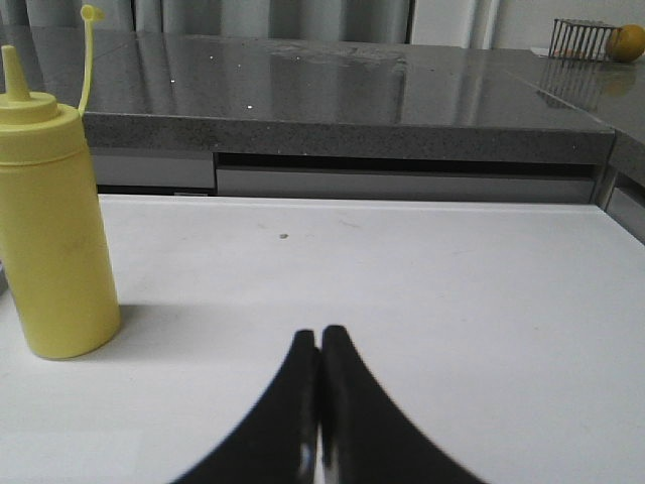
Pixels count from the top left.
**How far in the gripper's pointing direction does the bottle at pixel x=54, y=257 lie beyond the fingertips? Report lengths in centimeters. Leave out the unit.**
18.4

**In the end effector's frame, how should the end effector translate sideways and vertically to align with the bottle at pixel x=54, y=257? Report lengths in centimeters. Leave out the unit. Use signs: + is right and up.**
-16.7, -5.3

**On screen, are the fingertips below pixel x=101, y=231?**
yes

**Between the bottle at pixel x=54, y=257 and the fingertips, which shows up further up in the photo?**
the bottle at pixel x=54, y=257

